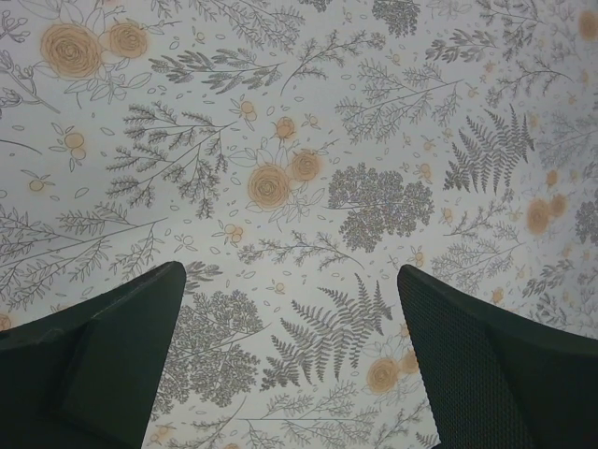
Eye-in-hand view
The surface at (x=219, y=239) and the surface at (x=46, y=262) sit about five inches from each other.
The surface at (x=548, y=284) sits nineteen inches from the camera.
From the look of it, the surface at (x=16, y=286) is ten inches from the camera.
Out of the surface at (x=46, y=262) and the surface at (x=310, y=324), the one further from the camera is the surface at (x=310, y=324).
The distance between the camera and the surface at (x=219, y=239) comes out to thirteen inches.
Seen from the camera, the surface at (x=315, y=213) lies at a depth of fourteen inches.
